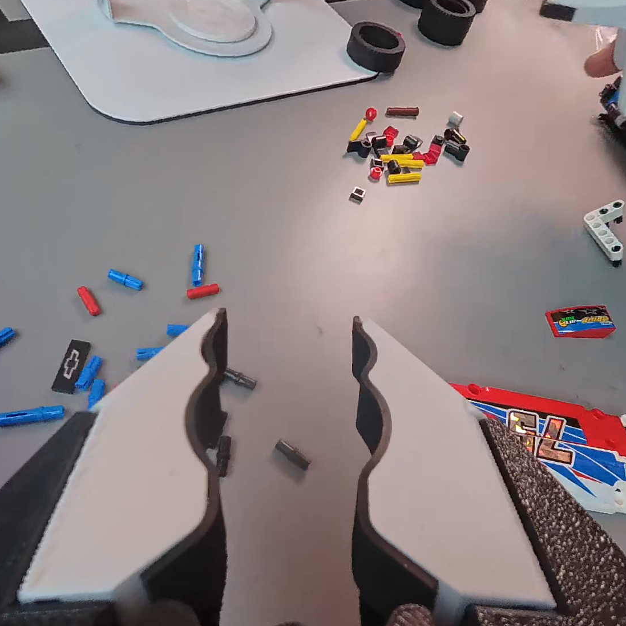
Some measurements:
- Distance of the red stickered panel at (565, 441) from the lens (inches)? A rough figure will do.
- About 8 inches.
- Is the surface at (84, 460) farther from the camera than the surface at (80, 80)? Write 1 for yes and 0 for no.
- 0
- What's the depth to the surface at (194, 487) (inches)? A rough figure will do.
- About 3 inches.
- Checking: how far is the grey desk at (161, 186) from the red stickered panel at (565, 441) (inches)? A rough figure will do.
- About 10 inches.
- Which one's further back, the surface at (600, 196) or the grey desk at (161, 186)?
- The surface at (600, 196).
- What's the z-distance of the surface at (366, 378) from the camera (inches)? A rough figure will do.
- About 4 inches.
